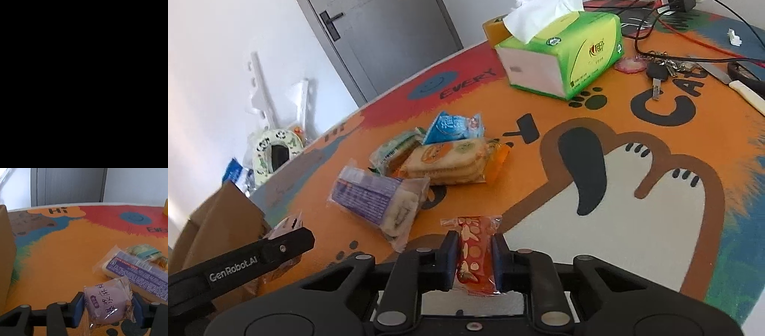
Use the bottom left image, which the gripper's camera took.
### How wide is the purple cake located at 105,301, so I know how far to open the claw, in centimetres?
I'd put it at 3.9 cm.

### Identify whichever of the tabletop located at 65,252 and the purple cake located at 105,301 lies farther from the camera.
The tabletop.

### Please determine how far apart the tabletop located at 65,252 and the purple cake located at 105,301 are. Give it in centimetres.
~18.0 cm

